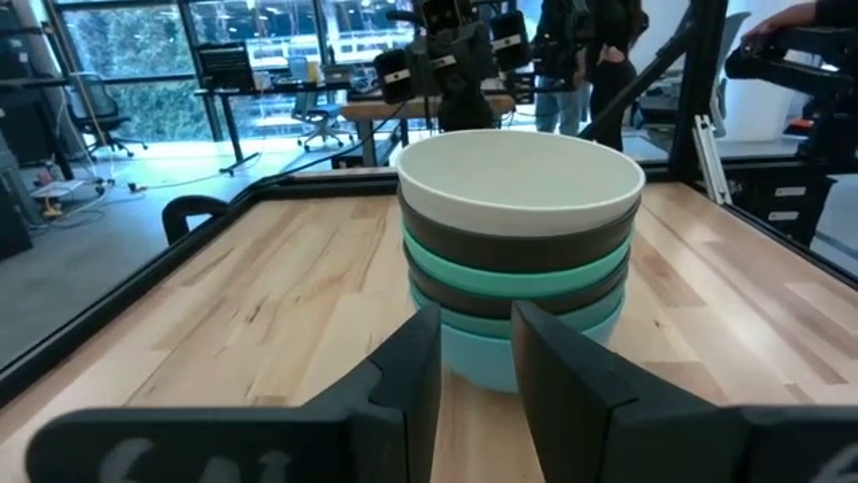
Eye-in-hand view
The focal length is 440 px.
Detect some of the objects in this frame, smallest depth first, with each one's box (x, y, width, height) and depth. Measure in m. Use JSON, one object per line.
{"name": "dark brown bowl", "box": [398, 192, 243, 82], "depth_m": 0.227}
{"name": "light blue bowl", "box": [404, 229, 227, 70], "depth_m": 0.229}
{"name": "light blue bowl", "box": [409, 283, 216, 56], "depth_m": 0.237}
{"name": "dark brown bowl", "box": [404, 247, 226, 72], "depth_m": 0.248}
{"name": "light blue bowl", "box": [441, 298, 184, 95], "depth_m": 0.259}
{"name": "white bowl", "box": [397, 129, 248, 107], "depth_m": 0.325}
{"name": "wooden table", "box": [0, 184, 858, 299], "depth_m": 0.457}
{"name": "black drawer cabinet", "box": [733, 176, 104, 70], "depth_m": 0.723}
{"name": "computer monitor", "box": [196, 43, 59, 47], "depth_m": 4.392}
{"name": "black office chair", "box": [66, 72, 83, 85], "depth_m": 4.445}
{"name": "black standing desk", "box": [194, 82, 157, 94], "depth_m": 4.585}
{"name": "black office chair", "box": [292, 93, 62, 59], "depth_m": 4.981}

